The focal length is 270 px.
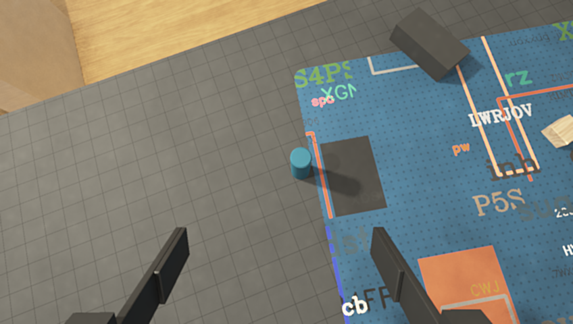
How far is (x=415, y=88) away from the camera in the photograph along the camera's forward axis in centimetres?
35.3

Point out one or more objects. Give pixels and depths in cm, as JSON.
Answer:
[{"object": "block", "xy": [428, 44], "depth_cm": 33.6}, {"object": "cylinder", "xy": [301, 163], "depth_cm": 26.7}]

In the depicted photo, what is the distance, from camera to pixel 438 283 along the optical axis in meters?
0.296

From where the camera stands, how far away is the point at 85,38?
1.214 meters

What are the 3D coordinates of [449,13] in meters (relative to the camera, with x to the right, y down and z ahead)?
(0.227, -0.207, 0.380)

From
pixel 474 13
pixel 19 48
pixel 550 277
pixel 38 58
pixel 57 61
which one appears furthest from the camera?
pixel 57 61

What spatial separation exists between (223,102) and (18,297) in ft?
1.063

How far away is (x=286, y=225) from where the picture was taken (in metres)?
0.317

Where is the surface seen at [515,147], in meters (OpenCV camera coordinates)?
(0.277, -0.018, 0.330)

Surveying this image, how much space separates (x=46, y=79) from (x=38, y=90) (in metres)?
0.084

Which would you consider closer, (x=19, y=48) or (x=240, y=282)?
(x=240, y=282)

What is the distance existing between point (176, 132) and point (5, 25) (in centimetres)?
96.7

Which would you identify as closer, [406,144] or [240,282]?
[240,282]

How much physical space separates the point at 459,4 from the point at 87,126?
536mm

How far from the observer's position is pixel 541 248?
0.301 meters

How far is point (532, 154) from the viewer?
32.7 centimetres

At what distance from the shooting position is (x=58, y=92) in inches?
38.28

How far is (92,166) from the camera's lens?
0.343m
